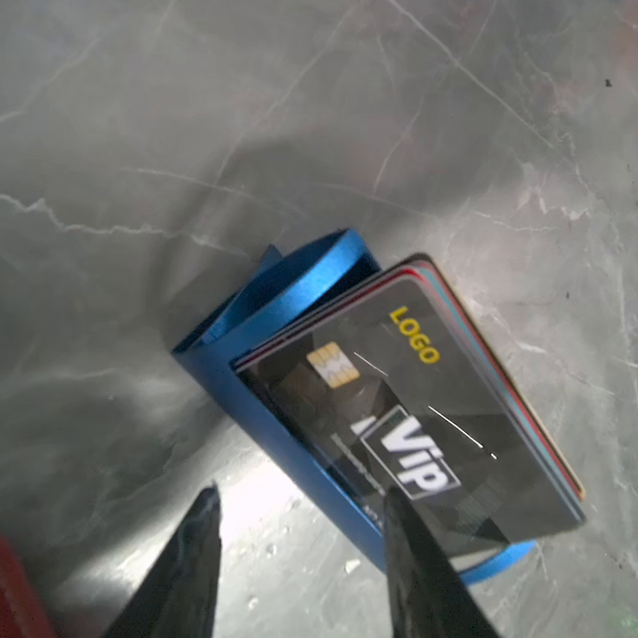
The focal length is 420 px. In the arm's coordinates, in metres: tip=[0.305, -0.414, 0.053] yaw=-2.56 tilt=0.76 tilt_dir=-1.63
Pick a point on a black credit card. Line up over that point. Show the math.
Black credit card: at (372, 382)
Where the gripper would land: (255, 461)
Gap right in the image ≈ 0.011 m
Gap up in the image ≈ 0.026 m
Image right, in the arm's axes = (cos(yaw), sin(yaw)) = (cos(-2.56), sin(-2.56)) = (-0.836, -0.549)
Image up, in the arm's axes = (-sin(yaw), cos(yaw)) = (0.549, -0.836)
Move = gap right * image right + gap up * image up = 0.011 * (-0.836, -0.549) + 0.026 * (0.549, -0.836) = (0.005, -0.028) m
Goal = tip + move = (0.305, -0.414) + (0.005, -0.028) = (0.310, -0.442) m
Distance to move = sqrt(0.005^2 + (-0.028)^2) = 0.028 m
Lined up already (within 0.02 m)? 0.028 >= 0.02, so no
